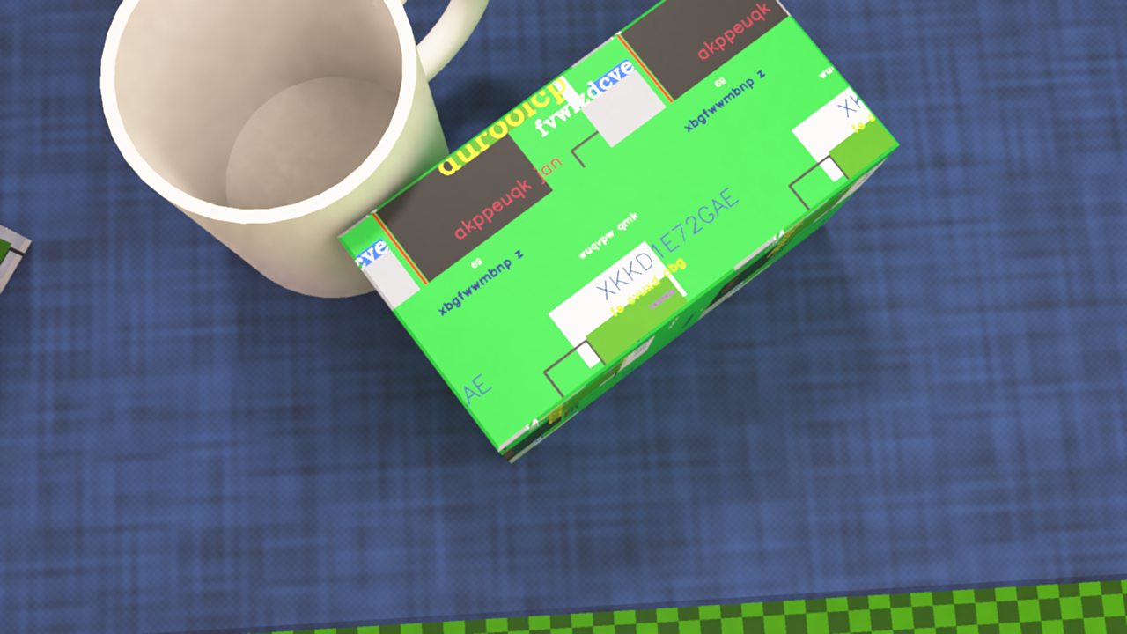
Q: Give me the depth of the box at 617,209. (in m)
A: about 0.274 m
Q: what is distance of point 710,166 to the camera
(in m)
A: about 0.276 m
Q: whether point 772,84 is farther from the viewer than point 909,61
Return a boolean.
A: false
